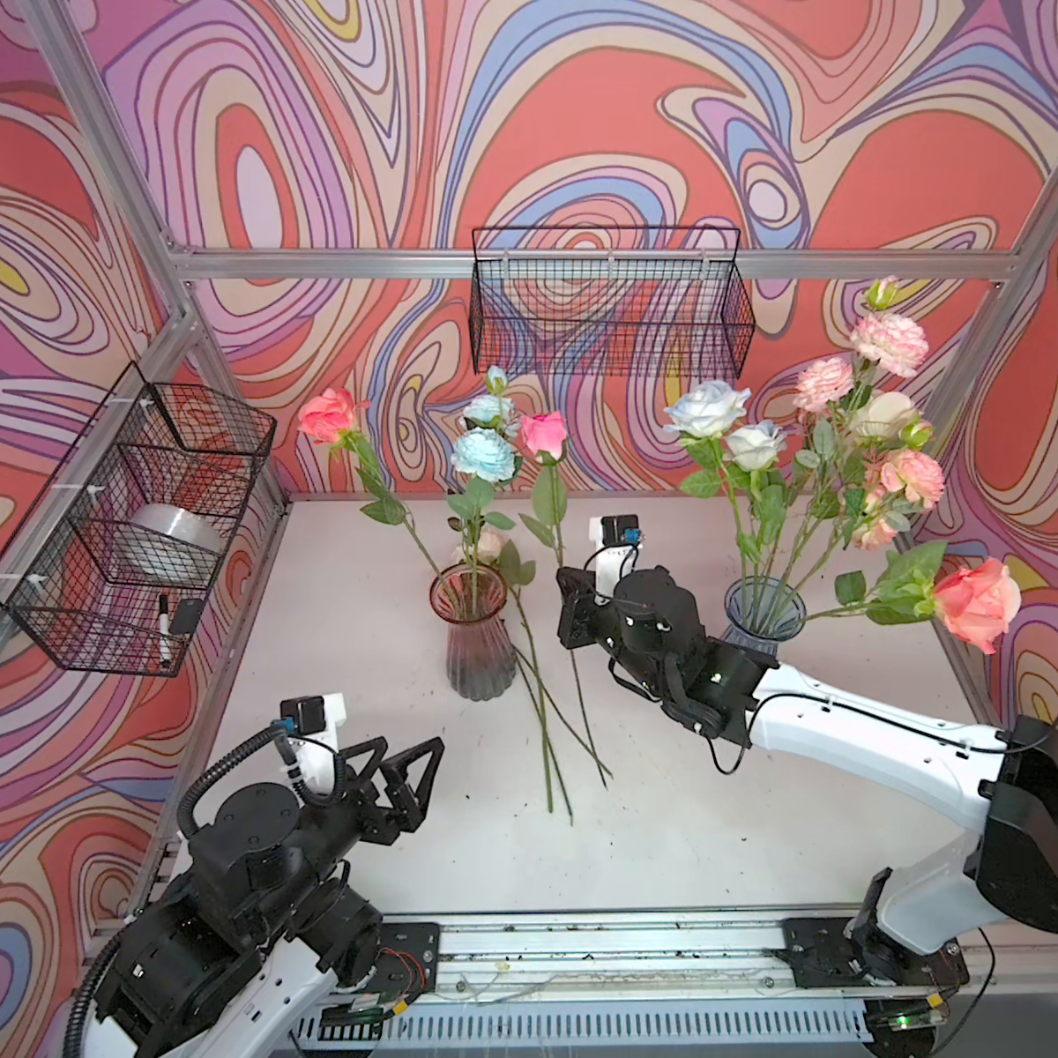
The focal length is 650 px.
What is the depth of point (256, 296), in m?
0.96
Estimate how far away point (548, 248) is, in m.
0.93
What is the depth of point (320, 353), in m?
1.04
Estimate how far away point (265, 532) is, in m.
1.24
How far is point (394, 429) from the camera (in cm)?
116.4
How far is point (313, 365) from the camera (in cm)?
105.8
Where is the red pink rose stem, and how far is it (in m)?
(327, 416), 0.735 m
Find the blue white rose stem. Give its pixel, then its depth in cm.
(751, 450), 74.4 cm
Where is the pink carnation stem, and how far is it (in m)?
(838, 387), 0.699 m
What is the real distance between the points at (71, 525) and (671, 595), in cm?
63.0
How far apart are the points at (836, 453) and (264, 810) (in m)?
0.67
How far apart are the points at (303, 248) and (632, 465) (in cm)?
65.4
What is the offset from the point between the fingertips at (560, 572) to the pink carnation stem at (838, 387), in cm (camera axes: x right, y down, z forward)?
30.0, -20.2, -6.8
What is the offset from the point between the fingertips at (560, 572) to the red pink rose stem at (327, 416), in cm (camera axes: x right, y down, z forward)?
-26.5, -17.8, -3.2
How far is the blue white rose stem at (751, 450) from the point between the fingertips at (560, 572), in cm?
26.2
